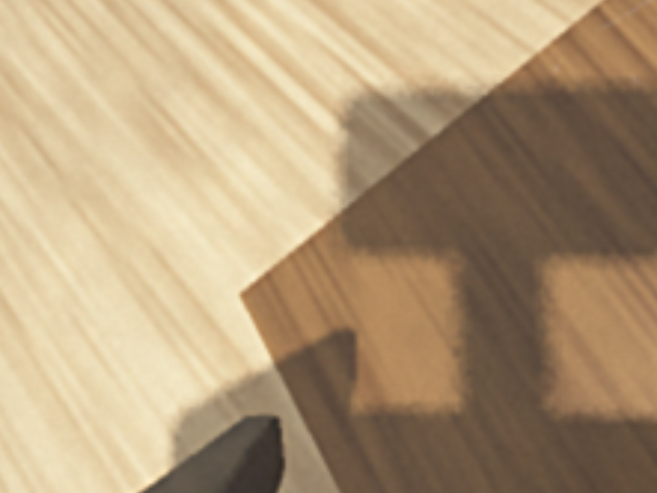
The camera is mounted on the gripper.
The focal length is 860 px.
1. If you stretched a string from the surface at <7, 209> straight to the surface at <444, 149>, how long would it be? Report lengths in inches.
5.7 in.
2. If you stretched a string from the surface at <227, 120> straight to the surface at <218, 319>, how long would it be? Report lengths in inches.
2.3 in.
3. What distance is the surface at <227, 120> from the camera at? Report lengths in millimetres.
255 mm.
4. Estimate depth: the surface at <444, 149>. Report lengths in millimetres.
216 mm.
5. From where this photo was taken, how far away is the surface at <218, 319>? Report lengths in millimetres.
238 mm.
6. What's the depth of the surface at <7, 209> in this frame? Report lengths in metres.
0.289 m.
